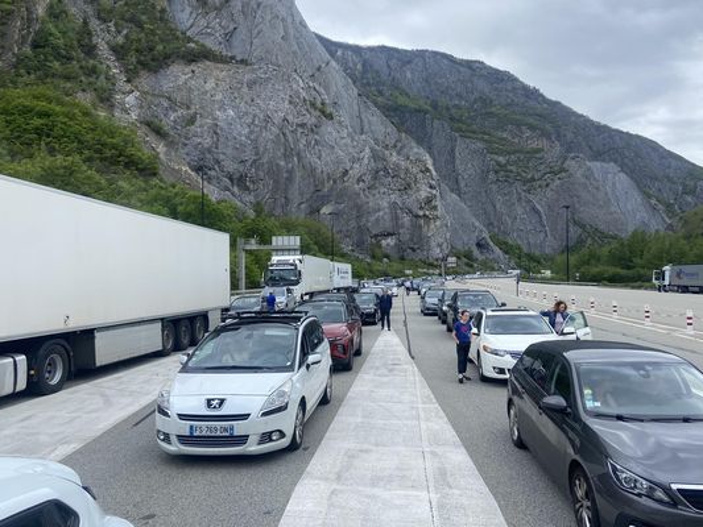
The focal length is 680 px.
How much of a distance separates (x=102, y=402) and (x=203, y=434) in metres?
5.04

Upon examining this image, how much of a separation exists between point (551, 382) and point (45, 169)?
1956 inches

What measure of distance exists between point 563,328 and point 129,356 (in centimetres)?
978

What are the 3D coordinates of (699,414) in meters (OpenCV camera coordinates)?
(3.02, 1.31, 5.81)

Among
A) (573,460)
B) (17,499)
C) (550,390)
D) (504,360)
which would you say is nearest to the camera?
(17,499)

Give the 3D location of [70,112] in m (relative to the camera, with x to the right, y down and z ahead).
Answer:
(-29.35, -15.78, 71.19)

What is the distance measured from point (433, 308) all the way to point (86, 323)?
2416cm

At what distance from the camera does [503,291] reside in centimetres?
6474

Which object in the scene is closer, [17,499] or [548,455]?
[17,499]

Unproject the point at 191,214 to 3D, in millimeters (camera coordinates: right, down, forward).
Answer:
(-13056, -4047, 55566)

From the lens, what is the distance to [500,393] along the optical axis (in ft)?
39.5

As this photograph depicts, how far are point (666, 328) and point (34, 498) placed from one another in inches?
1077

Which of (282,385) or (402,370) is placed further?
(402,370)

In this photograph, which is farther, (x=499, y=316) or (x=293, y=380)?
(x=499, y=316)

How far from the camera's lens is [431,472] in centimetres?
709

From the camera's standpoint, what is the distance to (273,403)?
7592 mm

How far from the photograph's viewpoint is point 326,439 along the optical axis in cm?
859

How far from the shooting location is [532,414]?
23.4 feet

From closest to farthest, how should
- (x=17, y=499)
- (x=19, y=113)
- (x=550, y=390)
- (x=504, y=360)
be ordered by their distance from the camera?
1. (x=17, y=499)
2. (x=550, y=390)
3. (x=504, y=360)
4. (x=19, y=113)

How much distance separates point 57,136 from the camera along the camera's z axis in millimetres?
66862

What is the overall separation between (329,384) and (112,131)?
6812 cm

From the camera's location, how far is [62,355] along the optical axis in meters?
13.0

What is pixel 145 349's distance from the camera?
16.6 m
